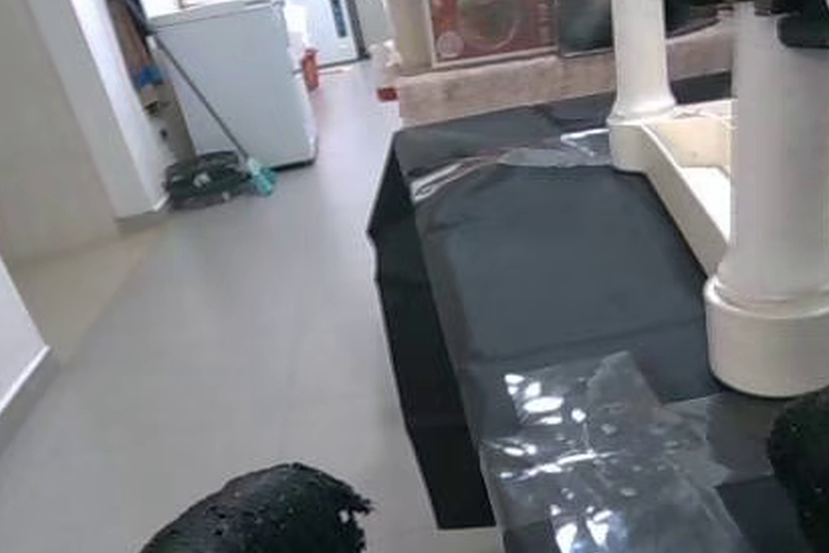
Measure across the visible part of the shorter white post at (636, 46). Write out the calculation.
Actual span ≈ 3.3 cm
Endpoints: (613, 47), (663, 46)
Span in pixels = √((663 - 613)² + (47 - 46)²) = 50 px
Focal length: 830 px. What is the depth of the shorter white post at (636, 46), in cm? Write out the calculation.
Depth = focal length × actual span / span in pixels = 830 × 3.3 / 50 = 54.8 cm
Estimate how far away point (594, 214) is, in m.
0.522
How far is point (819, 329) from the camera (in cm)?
30.4
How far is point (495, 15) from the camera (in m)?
1.139
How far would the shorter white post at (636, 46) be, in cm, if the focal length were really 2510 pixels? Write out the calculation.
Depth = focal length × actual span / span in pixels = 2510 × 3.3 / 50 = 165.7 cm
